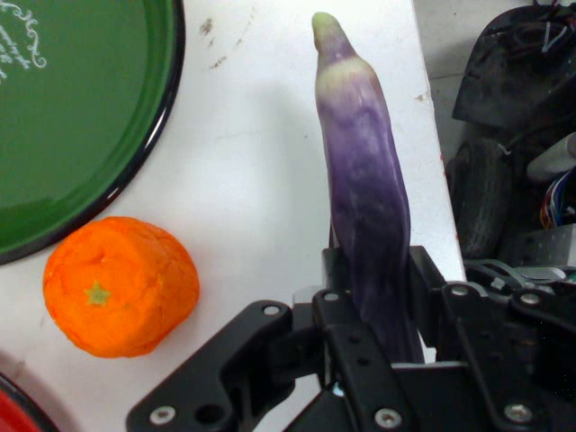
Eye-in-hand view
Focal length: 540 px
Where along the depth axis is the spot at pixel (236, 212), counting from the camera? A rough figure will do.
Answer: 276 mm
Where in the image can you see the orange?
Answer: (120, 286)
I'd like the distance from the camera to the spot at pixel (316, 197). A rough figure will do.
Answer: 275 mm
